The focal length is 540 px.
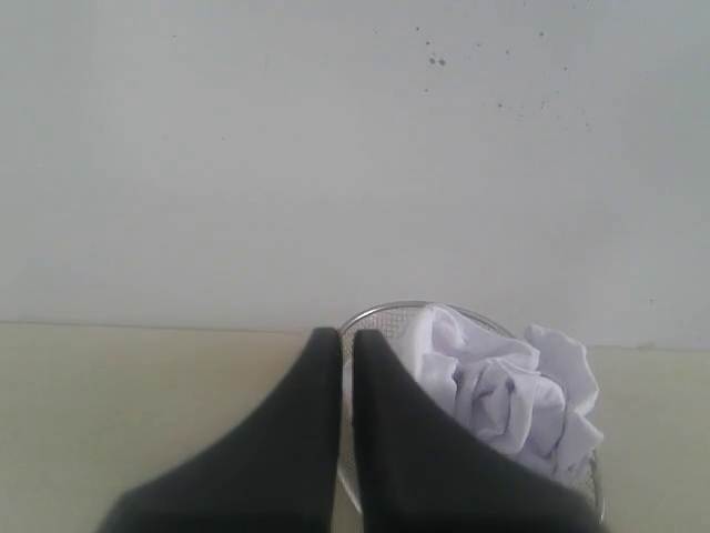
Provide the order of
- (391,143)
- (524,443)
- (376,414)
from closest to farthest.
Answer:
(376,414), (524,443), (391,143)

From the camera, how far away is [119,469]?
0.465 metres

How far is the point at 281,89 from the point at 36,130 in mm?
248

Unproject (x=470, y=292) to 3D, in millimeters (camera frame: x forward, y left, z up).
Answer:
(628, -136, -58)

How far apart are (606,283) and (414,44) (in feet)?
1.119

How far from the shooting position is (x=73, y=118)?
539 mm

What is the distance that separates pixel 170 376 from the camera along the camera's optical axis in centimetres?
57.3

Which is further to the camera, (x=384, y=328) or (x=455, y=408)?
(x=384, y=328)

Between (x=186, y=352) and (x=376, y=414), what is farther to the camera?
(x=186, y=352)

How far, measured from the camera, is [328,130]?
1.781ft

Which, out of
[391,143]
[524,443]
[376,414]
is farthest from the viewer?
[391,143]

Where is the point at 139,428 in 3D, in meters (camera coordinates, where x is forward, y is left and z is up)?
(0.507, 0.197, -0.171)

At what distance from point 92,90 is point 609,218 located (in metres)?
0.535

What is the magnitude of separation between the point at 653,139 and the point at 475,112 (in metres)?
0.177

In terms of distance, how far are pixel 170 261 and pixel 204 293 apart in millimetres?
54

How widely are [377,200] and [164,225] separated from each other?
0.761ft

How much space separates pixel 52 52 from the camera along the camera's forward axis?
0.510 meters

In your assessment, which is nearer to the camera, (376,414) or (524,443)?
(376,414)

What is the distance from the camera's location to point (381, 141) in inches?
21.57

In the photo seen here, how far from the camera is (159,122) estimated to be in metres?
0.540

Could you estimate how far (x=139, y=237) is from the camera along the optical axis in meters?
0.600

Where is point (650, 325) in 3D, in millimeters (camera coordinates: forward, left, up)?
(641, -346, -98)

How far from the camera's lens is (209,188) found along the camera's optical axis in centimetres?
57.2
